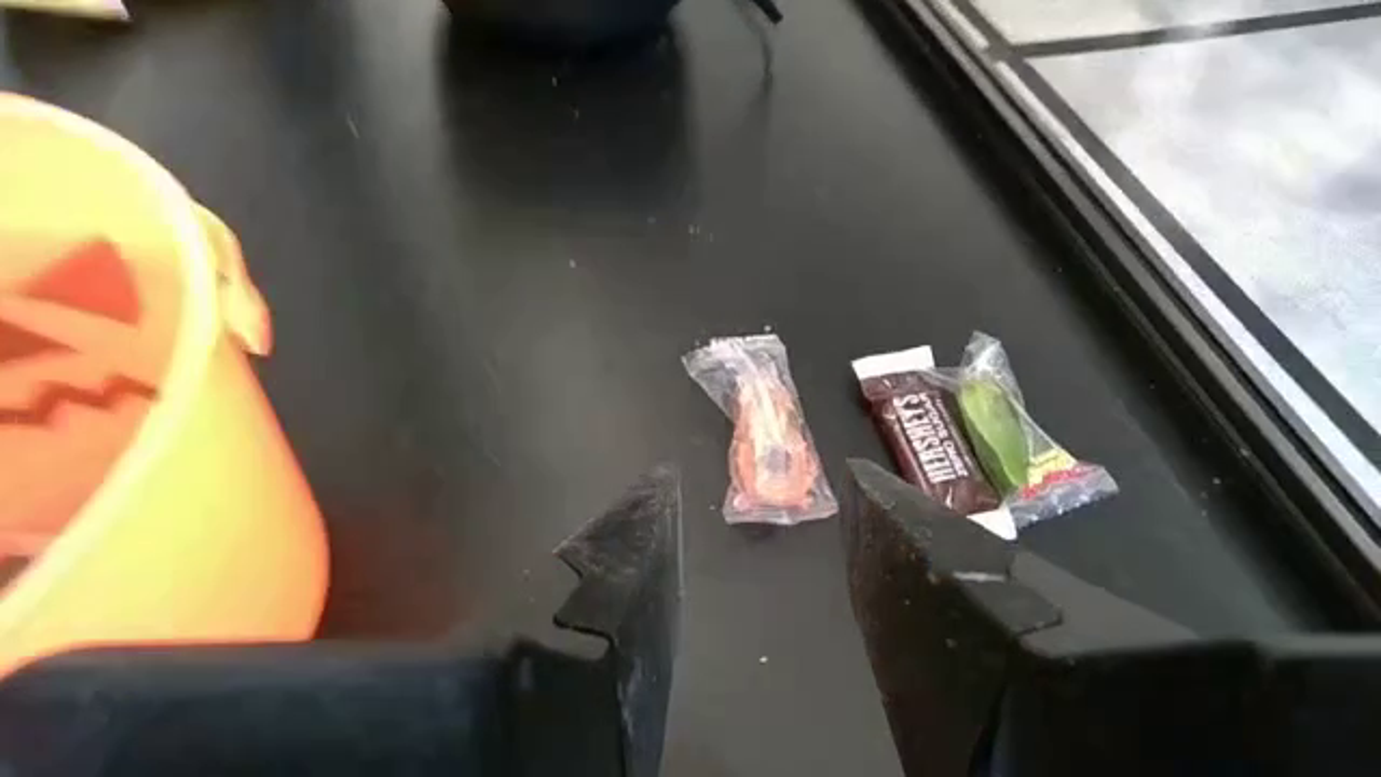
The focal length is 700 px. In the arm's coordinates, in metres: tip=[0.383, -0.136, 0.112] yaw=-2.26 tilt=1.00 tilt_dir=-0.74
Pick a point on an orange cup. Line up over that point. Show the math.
Orange cup: at (160, 519)
Spot straight below the gripper: (690, 683)
Gap right in the image ~ -0.092 m
Gap up in the image ~ -0.003 m
Image right, in the arm's axes = (cos(yaw), sin(yaw)) = (cos(-2.26), sin(-2.26)) = (-0.636, -0.772)
Image up, in the arm's axes = (-sin(yaw), cos(yaw)) = (0.772, -0.636)
Move = gap right * image right + gap up * image up = -0.092 * (-0.636, -0.772) + (-0.003) * (0.772, -0.636) = (0.056, 0.073) m
Goal = tip + move = (0.383, -0.136) + (0.056, 0.073) = (0.439, -0.063) m
Length of the move = sqrt(0.056**2 + 0.073**2) = 0.092 m
Lined up before the move (within 0.02 m)? 0.092 >= 0.02, so no
